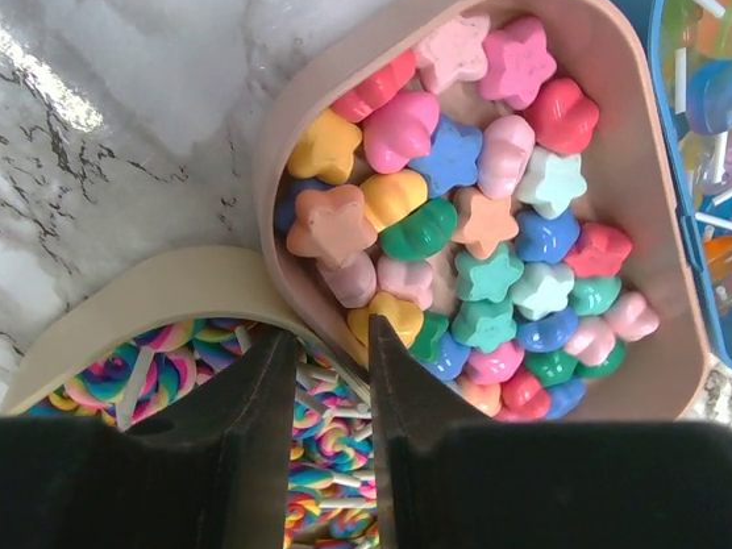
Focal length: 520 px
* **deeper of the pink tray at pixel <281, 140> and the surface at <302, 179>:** The surface at <302, 179>
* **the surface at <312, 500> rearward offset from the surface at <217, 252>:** 3.6 cm
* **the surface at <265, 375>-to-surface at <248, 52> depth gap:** 3.3 cm
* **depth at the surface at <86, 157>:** 13.6 cm
